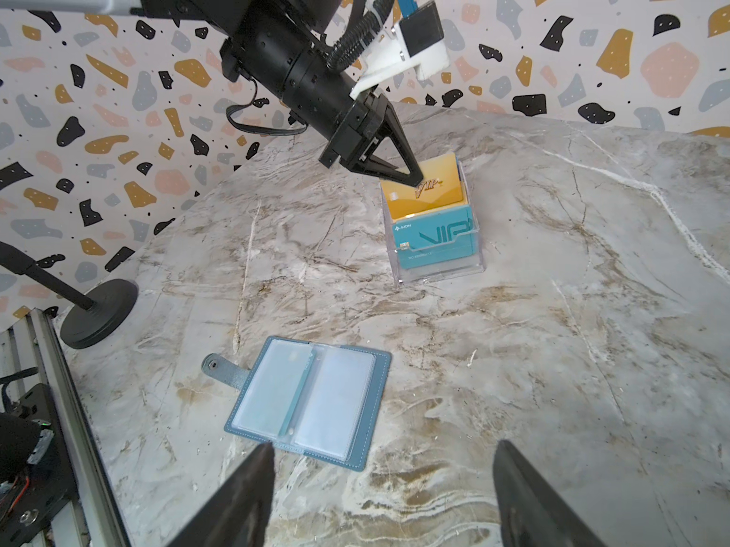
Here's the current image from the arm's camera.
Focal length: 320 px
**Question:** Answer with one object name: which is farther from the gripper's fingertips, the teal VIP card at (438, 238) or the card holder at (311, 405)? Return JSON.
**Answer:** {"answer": "teal VIP card"}

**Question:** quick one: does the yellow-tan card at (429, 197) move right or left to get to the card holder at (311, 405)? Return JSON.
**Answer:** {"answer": "left"}

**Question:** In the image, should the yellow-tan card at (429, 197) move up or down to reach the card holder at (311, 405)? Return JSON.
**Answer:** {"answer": "down"}

